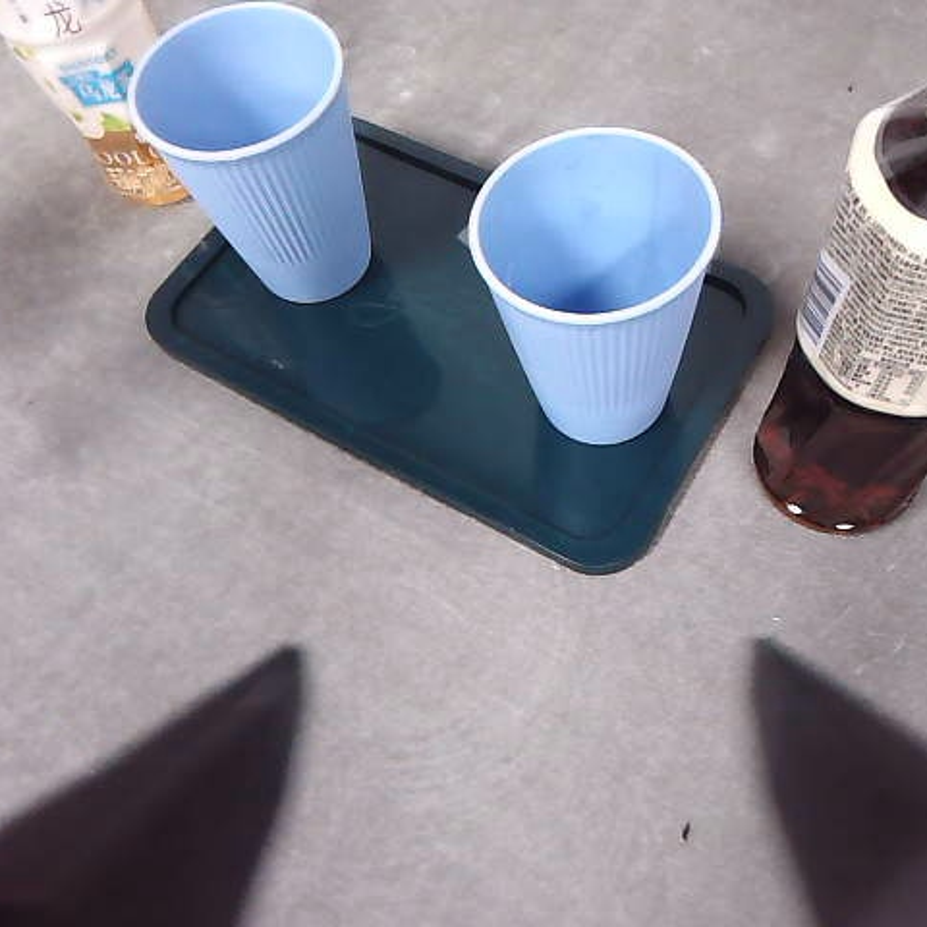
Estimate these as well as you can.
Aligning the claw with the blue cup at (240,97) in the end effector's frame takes 12 cm to the left and 8 cm up.
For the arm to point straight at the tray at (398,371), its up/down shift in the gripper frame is 3 cm down.
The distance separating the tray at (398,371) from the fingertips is 29 cm.
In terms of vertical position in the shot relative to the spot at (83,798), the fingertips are further up.
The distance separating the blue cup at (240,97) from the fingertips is 33 cm.
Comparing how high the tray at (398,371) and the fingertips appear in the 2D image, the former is higher.
